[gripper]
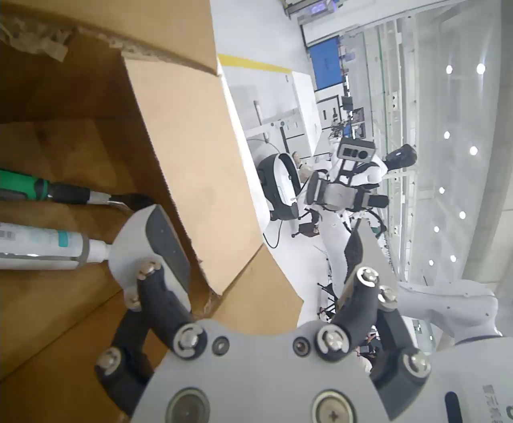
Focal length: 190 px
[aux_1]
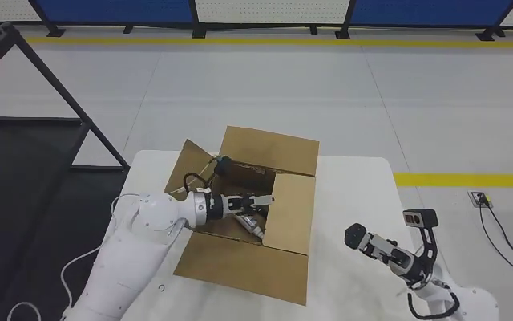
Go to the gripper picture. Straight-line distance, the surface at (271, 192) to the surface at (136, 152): 1.64 m.
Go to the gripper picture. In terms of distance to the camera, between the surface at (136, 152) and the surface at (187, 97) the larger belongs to the surface at (136, 152).
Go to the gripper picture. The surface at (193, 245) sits 0.18 m from the camera.
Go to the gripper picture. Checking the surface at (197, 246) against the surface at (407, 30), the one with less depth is the surface at (197, 246).
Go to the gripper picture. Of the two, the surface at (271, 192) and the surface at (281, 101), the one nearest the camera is the surface at (271, 192).
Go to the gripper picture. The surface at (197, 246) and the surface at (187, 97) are 0.14 m apart.
